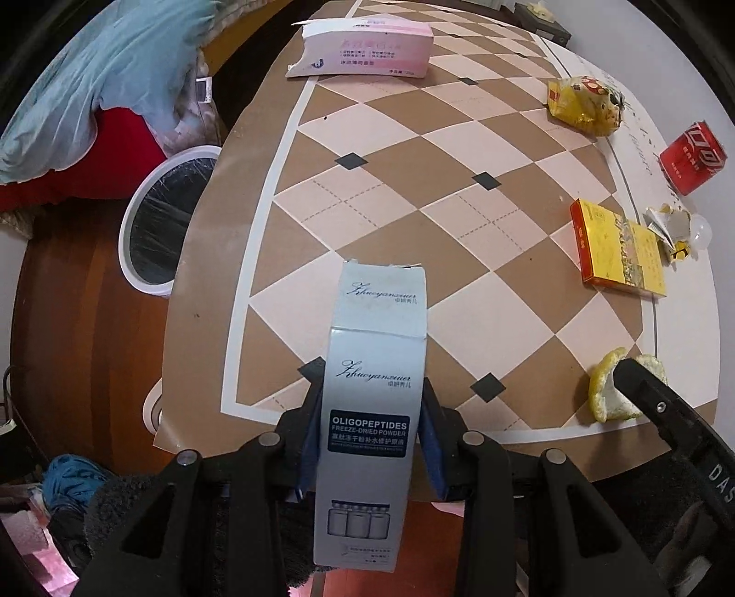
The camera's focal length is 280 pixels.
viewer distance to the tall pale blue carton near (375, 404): 4 inches
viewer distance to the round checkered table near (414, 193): 6 inches
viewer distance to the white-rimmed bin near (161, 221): 16 inches
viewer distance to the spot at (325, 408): 4 inches
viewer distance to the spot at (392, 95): 6 inches
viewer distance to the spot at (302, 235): 6 inches
